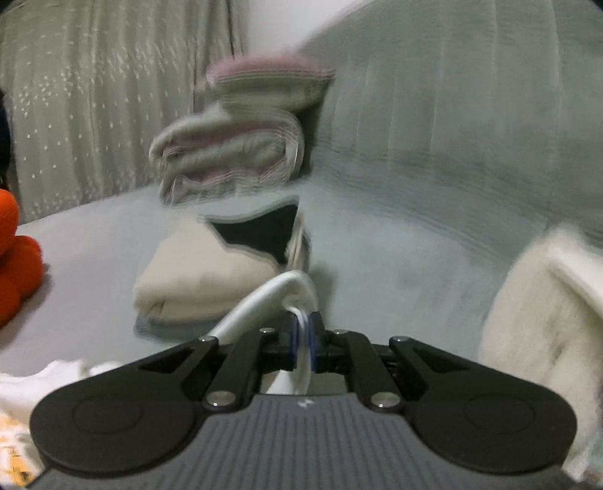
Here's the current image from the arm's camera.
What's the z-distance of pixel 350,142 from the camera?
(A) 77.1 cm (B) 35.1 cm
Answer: A
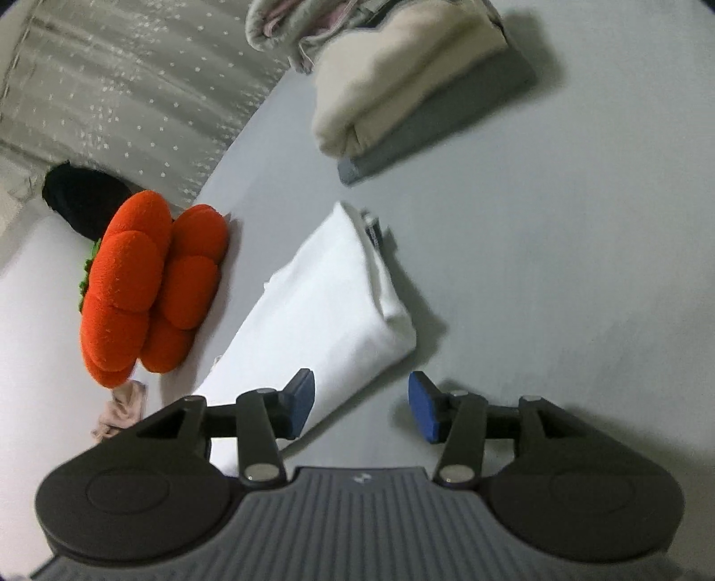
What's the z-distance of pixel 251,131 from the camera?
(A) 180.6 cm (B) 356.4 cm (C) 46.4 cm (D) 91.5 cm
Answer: D
